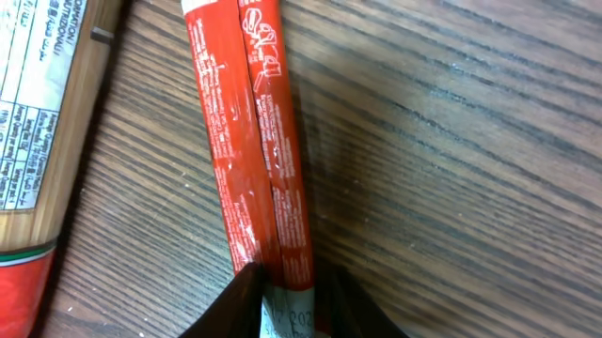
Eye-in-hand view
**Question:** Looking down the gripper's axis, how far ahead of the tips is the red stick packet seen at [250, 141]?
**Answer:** 0.9 cm along the approach axis.

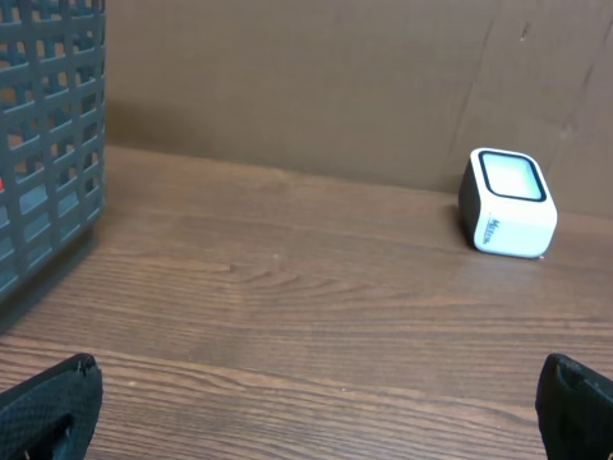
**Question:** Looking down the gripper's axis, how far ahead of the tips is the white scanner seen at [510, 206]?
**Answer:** 36.2 cm along the approach axis.

